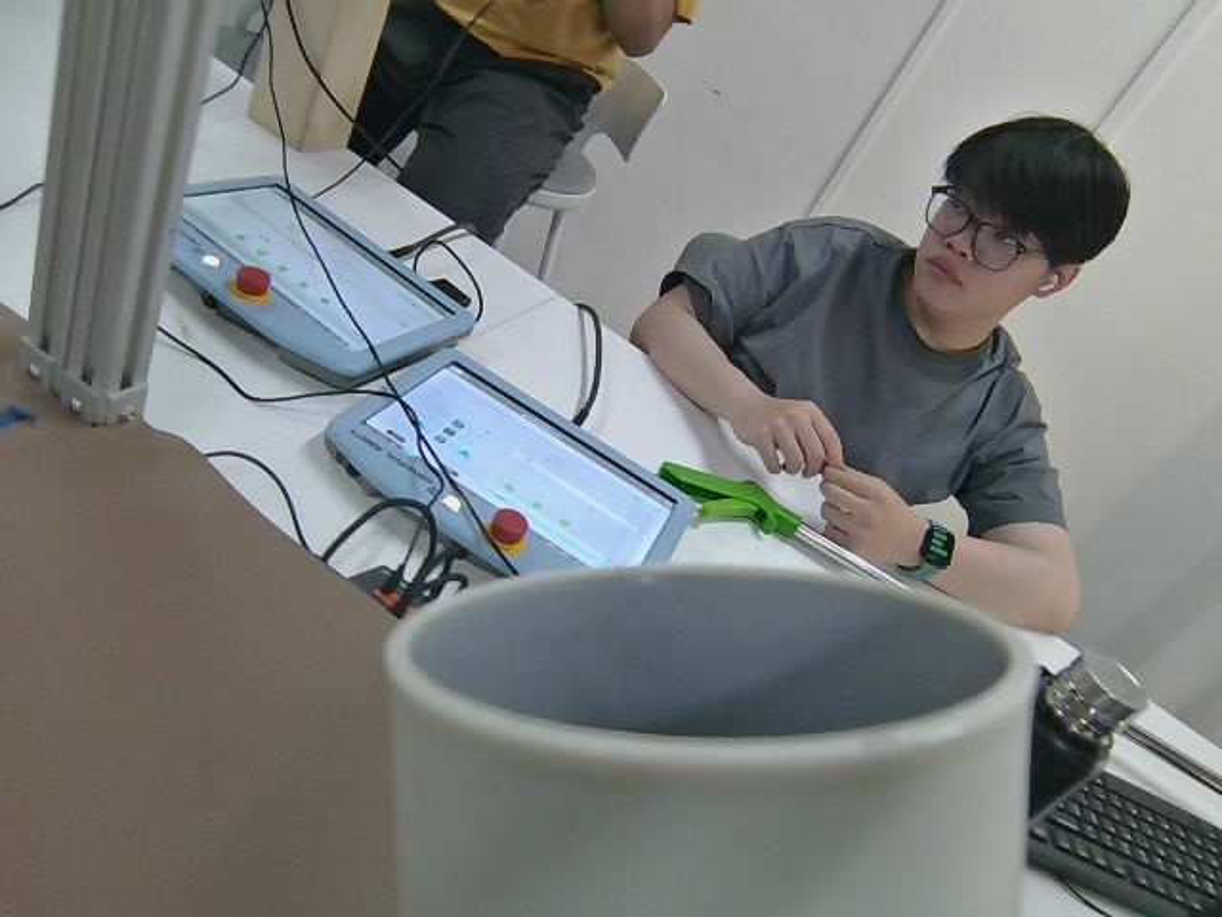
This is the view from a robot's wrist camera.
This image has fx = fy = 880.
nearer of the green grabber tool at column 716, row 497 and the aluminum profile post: The aluminum profile post
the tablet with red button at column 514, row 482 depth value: 30.3 inches
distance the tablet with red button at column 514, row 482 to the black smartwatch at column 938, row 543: 19.6 inches
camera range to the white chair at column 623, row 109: 64.9 inches
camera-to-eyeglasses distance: 39.1 inches
